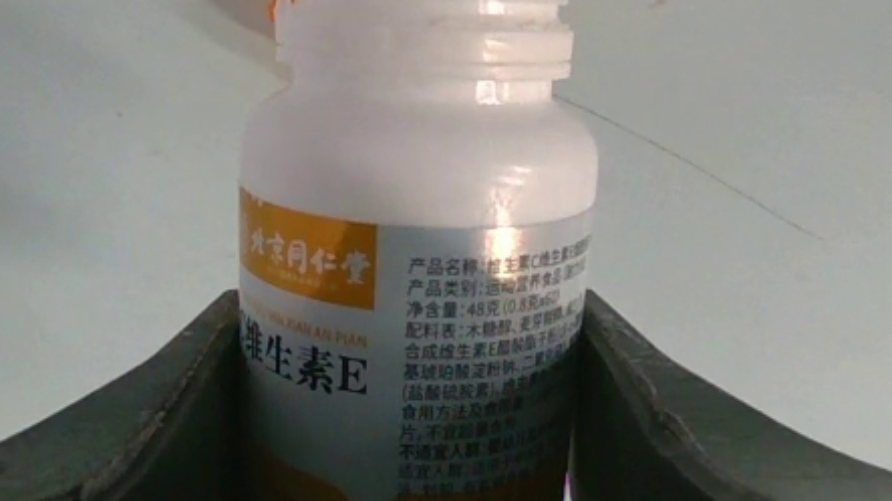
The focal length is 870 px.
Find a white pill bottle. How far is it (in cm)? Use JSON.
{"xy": [417, 153], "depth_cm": 9.9}
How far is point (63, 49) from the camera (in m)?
0.244
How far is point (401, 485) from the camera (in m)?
0.106
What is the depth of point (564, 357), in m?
0.114
